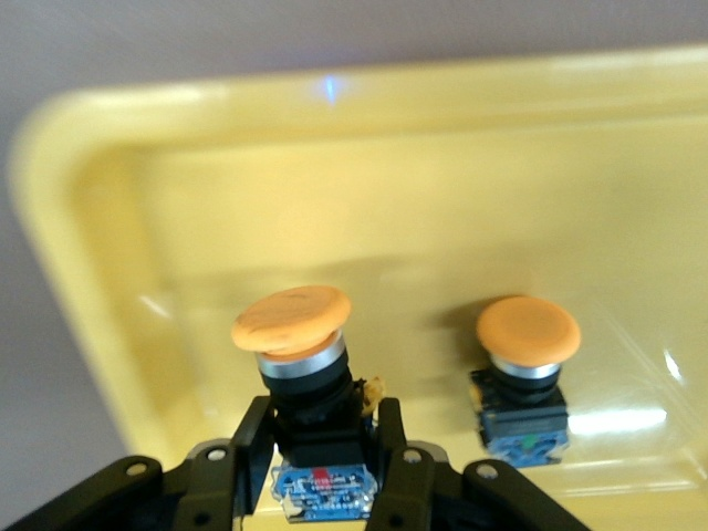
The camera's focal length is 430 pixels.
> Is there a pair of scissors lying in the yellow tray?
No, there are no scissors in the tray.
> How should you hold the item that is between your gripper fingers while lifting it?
Grip its body firmly but gently.
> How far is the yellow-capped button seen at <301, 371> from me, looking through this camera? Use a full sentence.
The yellow-capped button seen at <301, 371> has a depth from the camera of 13.8 cm.
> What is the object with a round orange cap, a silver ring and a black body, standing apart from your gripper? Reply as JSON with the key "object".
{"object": "push button switch"}
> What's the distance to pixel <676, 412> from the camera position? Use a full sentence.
Pixel <676, 412> lies at roughly 23.2 cm from the camera.
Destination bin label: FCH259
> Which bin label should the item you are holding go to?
Bin FCH259
